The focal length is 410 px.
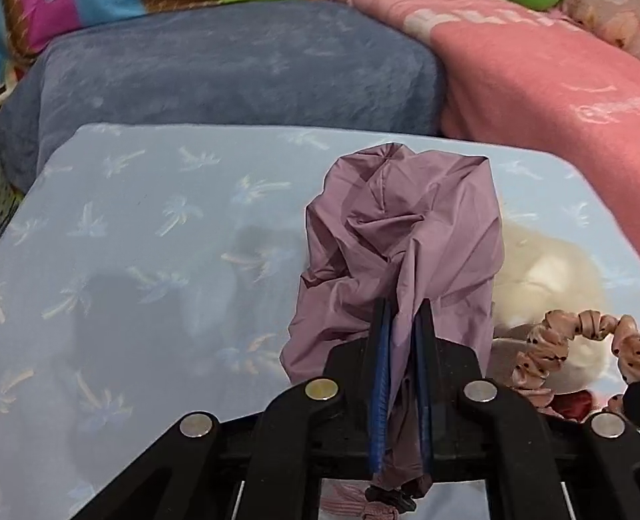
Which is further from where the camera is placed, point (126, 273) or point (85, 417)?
point (126, 273)

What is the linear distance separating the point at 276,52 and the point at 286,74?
0.239 feet

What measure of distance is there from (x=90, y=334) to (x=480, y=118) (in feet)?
2.155

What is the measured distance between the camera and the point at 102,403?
23.6 cm

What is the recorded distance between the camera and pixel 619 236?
1.221ft

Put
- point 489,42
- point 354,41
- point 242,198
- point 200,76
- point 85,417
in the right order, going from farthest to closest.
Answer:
point 354,41
point 489,42
point 200,76
point 242,198
point 85,417

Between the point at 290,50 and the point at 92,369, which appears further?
the point at 290,50

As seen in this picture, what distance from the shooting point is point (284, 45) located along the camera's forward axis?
0.640 metres

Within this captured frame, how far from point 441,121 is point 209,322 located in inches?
26.09

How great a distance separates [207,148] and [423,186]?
334mm

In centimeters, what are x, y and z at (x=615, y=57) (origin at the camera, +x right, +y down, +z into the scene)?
(67.9, -46.8, 68.7)

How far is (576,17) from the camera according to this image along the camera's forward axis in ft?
2.947

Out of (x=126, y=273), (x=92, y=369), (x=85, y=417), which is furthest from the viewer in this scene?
(x=126, y=273)

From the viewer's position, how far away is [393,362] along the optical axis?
0.345 feet

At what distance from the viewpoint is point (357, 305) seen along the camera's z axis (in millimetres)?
121

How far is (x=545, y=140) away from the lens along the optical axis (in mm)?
526

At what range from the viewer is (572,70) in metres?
0.582

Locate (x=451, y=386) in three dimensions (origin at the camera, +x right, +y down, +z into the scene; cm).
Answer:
(2.7, 2.8, 8.2)

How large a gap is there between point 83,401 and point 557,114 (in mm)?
644

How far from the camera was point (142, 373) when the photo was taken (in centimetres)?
25.4

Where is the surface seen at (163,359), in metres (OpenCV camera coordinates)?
(-0.109, 0.070, 0.262)

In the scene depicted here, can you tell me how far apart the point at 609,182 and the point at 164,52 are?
2.320 ft

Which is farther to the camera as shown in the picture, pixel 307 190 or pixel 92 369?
pixel 307 190
